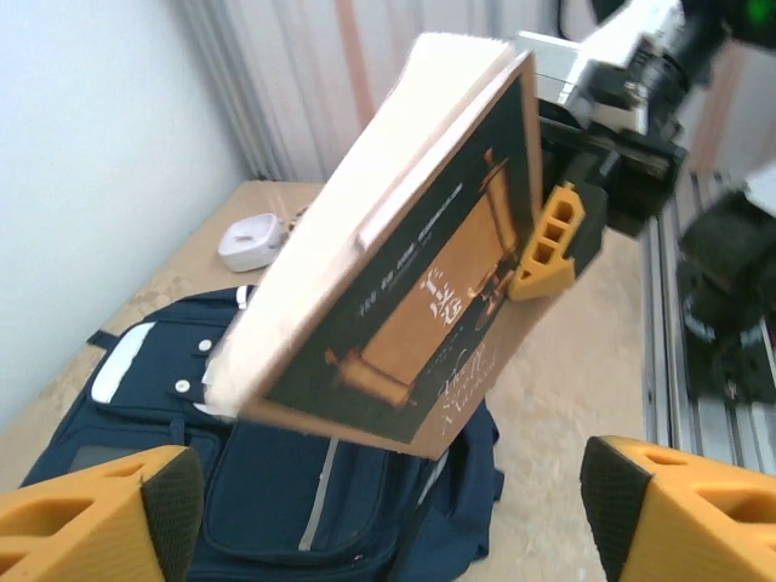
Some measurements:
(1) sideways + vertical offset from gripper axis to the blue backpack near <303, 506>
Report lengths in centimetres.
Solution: left by 6.7 centimetres, then down by 24.1 centimetres
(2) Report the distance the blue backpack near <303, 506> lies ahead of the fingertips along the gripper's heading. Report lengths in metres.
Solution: 0.187 metres
